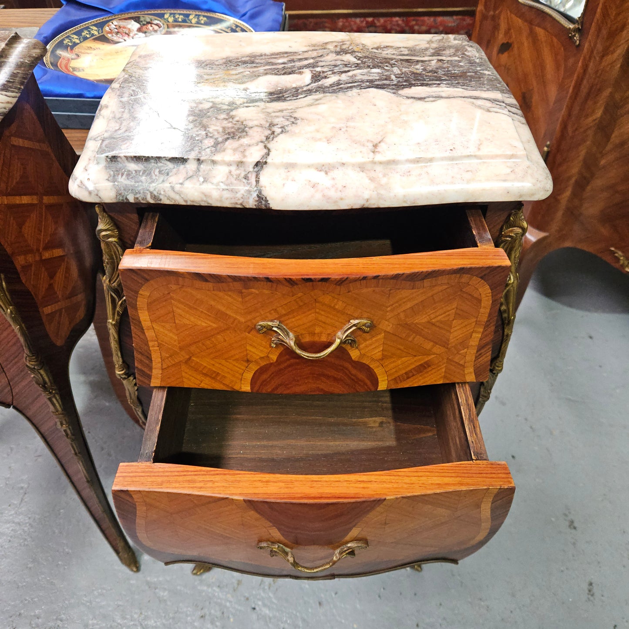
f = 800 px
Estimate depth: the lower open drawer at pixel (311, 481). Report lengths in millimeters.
The lower open drawer at pixel (311, 481) sits about 823 mm away.
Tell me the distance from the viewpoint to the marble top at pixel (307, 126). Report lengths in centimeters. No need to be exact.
90 cm or so.
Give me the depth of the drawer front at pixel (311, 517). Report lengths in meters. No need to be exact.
The camera is 0.83 m from the drawer front at pixel (311, 517).
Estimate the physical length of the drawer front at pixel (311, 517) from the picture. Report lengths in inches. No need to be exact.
It measures roughly 16 in.
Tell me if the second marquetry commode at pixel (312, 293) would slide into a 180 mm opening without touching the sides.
No.
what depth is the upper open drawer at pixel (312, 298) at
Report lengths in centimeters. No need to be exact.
About 85 cm.
